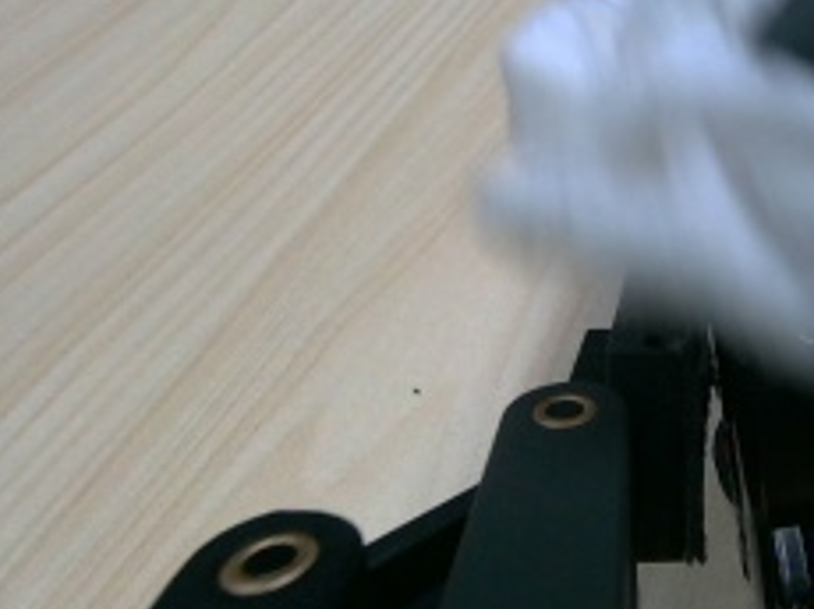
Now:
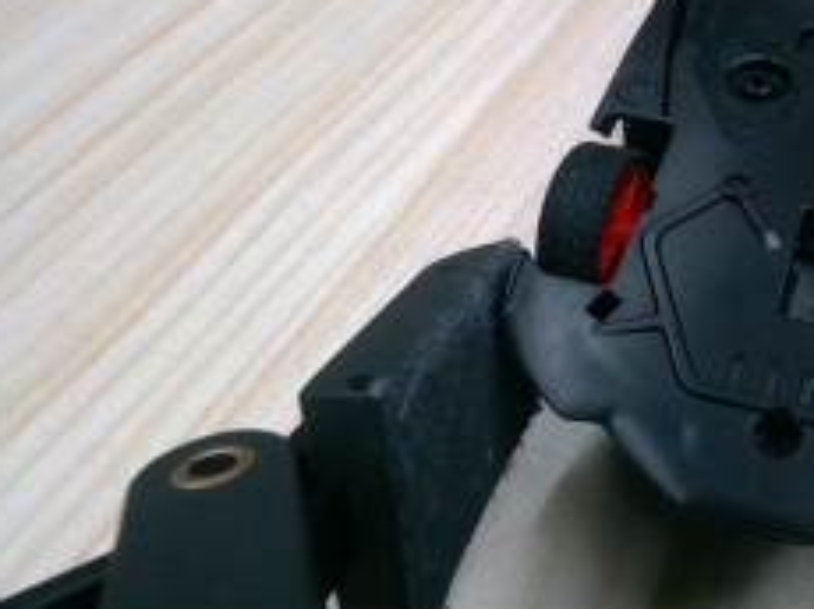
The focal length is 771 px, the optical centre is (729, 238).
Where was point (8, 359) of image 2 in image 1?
out of view
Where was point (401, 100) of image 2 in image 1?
[198, 263]
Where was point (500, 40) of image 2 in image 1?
[294, 198]
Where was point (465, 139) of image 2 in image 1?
[255, 291]
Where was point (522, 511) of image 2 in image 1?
out of view
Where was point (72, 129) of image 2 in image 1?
out of view
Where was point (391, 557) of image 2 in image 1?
on the gripper
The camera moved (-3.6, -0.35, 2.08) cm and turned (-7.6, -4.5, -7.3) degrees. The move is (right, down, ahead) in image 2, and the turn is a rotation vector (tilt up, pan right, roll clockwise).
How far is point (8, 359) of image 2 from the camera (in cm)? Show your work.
Same point in image 1: out of view, so can't triangulate
Estimated depth ≈ 12.6 cm
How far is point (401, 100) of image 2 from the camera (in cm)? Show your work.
Same point in image 1: (198, 263)
Lens distortion: small
Without the rotation = (198, 263) rotated by (7.6, 4.5, 7.3) degrees = (286, 100)
Shift in x = 286 − 401 = -115 px
Pixels from centre = 286 − 729 = -443 px
Depth = (focal length × move right − pixels from centre × move ahead) / shift = (771 × (-3.6) − (-443) × 2.08) / (-115) = (-2775.6 − (-921.44)) / (-115) = -1854.16 / (-115) = 16.1 cm
